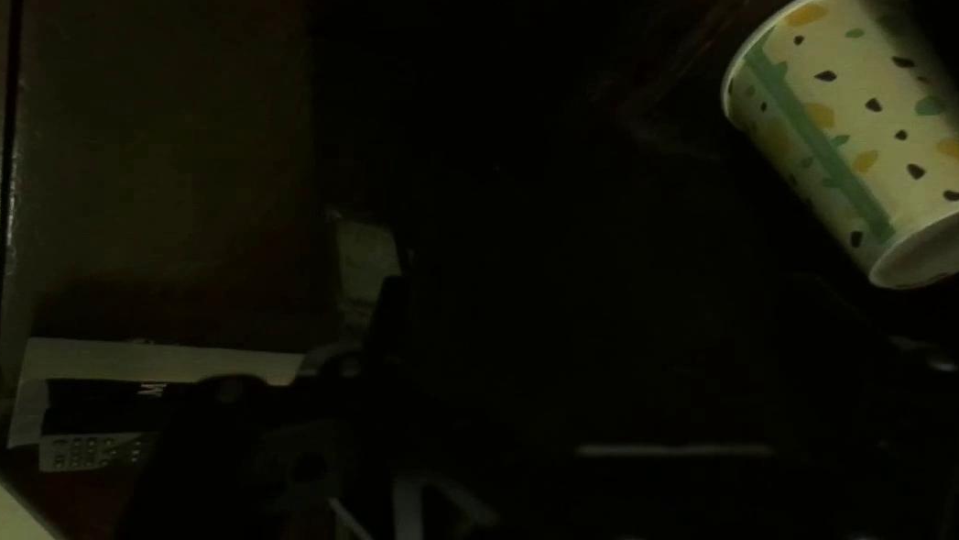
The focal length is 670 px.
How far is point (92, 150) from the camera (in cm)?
29.1
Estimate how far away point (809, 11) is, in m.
0.29
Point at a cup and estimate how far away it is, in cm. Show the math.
Position in the image: (874, 132)
Endpoints: (785, 6), (951, 275)
Span in pixels = √((951 − 785)² + (275 − 6)²) = 316 px
Actual span ≈ 13.2 cm
Depth = focal length × actual span ÷ span in pixels = 670 × 13.2 ÷ 316 = 28.0 cm
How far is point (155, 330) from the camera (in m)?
0.42
